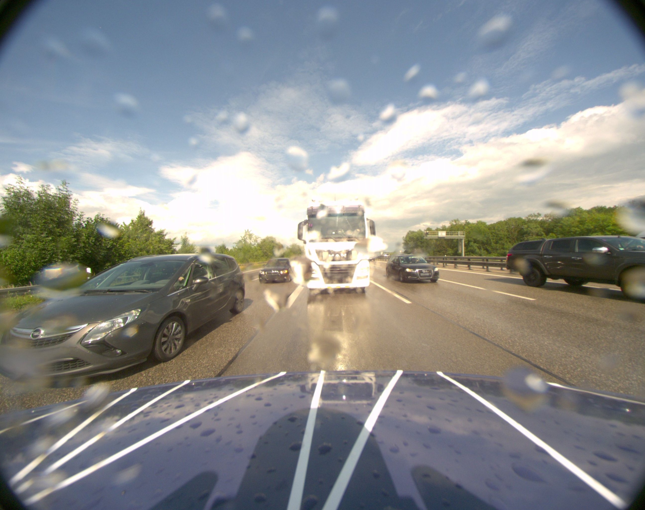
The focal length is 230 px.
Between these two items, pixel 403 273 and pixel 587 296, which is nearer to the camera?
pixel 587 296

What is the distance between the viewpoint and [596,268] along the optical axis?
6.69m

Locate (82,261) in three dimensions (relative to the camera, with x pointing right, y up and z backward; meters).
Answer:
(-13.50, -0.20, -12.69)

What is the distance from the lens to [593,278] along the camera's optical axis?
22.3 ft

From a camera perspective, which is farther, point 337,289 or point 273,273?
point 273,273

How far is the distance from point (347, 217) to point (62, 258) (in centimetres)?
1452

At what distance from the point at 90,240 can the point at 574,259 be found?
21799 mm

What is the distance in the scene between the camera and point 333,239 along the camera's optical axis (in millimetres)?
10651

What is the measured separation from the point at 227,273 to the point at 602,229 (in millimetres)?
61983

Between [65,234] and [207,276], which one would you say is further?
[65,234]

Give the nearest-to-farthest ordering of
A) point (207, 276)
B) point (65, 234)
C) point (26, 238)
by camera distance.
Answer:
point (207, 276), point (26, 238), point (65, 234)

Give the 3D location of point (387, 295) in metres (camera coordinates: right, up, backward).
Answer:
(2.44, -1.44, -8.72)

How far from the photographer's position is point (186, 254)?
20.8 meters

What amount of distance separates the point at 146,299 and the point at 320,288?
5.43 metres

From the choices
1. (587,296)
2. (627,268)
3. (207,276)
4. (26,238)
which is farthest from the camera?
(26,238)

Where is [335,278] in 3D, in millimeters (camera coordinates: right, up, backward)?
(446, -774, -8496)

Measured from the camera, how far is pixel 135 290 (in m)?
3.92

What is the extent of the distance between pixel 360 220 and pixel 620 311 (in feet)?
23.8

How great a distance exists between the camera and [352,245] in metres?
8.93

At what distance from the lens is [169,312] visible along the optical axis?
138 inches

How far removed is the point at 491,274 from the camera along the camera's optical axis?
14772mm

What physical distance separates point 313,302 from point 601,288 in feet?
28.1

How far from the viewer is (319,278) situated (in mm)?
8286
